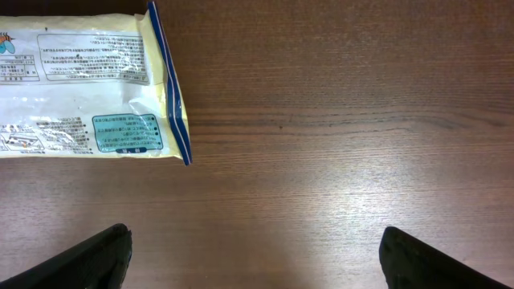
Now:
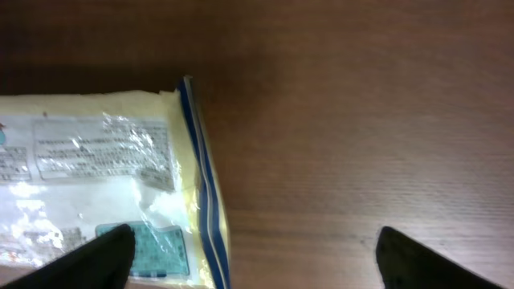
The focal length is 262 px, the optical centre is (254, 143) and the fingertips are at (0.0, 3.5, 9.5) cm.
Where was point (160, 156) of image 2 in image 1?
[137, 61]
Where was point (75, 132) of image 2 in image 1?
[72, 43]
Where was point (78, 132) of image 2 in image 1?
[74, 42]
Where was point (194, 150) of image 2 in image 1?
[162, 55]
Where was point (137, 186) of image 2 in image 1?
[121, 85]
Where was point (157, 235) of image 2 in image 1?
[137, 121]
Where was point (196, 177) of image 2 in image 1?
[164, 75]
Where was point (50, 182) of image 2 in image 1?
[54, 82]
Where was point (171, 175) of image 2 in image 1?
[146, 73]
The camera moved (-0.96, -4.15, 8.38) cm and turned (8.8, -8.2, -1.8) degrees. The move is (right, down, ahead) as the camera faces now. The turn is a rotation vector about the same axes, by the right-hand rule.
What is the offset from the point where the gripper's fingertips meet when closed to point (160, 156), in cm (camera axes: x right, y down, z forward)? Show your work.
In image 1: (137, 61)
Lens distortion: small
With the camera's turn undone = (137, 61) rotated by (-8.8, 8.2, 1.8) degrees = (185, 104)
Disparity in y = 104 - 156 = -52 px
Pixels from centre = 104 - 143 = -39 px
Depth = (focal length * move down - pixels from centre * move ahead) / disparity = (262 * (-4.15) - (-39) * 8.38) / (-52) = (-1087.3 - (-326.82)) / (-52) = -760.48 / (-52) = 14.6 cm
Right of the camera = (x - centre x) * depth / focal length = (160 - 254) * 14.6 / 262 = -5.2 cm
Down from the camera = (y - centre y) * depth / focal length = (156 - 143) * 14.6 / 262 = 0.7 cm
Offset = (right, down, depth) - fingertips = (-5.2, 0.7, 14.6) - (0.0, 3.5, 9.5) = (-5.2, -2.8, 5.1) cm
Is that point where the fingertips would close? no
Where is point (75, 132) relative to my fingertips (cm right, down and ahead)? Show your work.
In image 1: (72, 43)
Lens distortion: small
With the camera's turn undone = (72, 43) rotated by (-8.8, 8.2, 1.8) degrees = (131, 88)
Disparity in x = 131 - 75 = 56 px
Pixels from centre = 131 - 254 = -123 px
Depth = (focal length * move right - pixels from centre * move ahead) / disparity = (262 * (-0.96) - (-123) * 8.38) / 56 = (-251.52 - (-1030.74)) / 56 = 779.22 / 56 = 13.9 cm
Right of the camera = (x - centre x) * depth / focal length = (75 - 254) * 13.9 / 262 = -9.5 cm
Down from the camera = (y - centre y) * depth / focal length = (132 - 143) * 13.9 / 262 = -0.6 cm
Offset = (right, down, depth) - fingertips = (-9.5, -0.6, 13.9) - (0.0, 3.5, 9.5) = (-9.5, -4.1, 4.4) cm
Is that point where the fingertips would close? no
